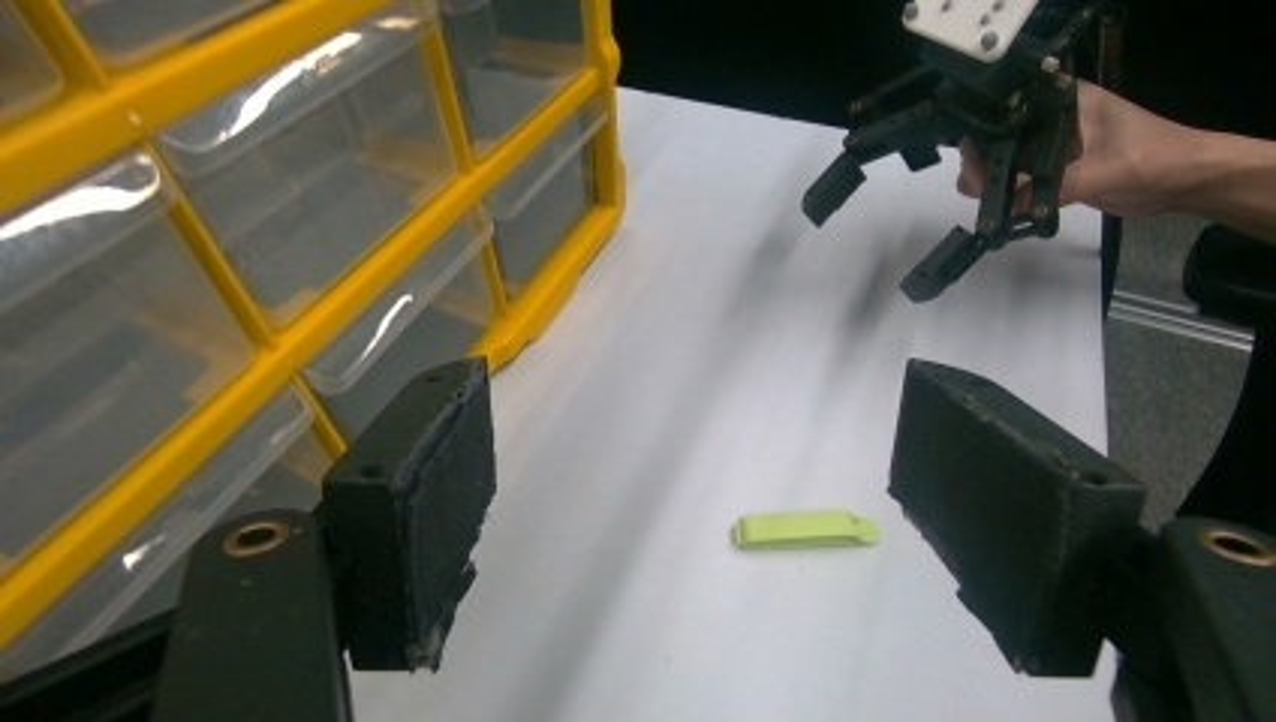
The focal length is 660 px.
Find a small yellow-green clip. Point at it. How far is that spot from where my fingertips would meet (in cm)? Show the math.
Where the fingertips would meet: pixel (693, 404), depth ≈ 11.4 cm
Small yellow-green clip: pixel (789, 530), depth ≈ 30.4 cm
Forward = object depth − fingertip depth = 30.4 − 11.4 = 19.0 cm
Right of the fingertips ≈ 6.1 cm
Down from the fingertips ≈ 7.2 cm
Total distance = √(forward² + right² + down²) = √(19.0² + 6.1² + 7.2²) = 21.2 cm
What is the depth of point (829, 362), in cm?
38.5
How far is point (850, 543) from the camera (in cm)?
31.0
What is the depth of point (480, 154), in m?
0.31
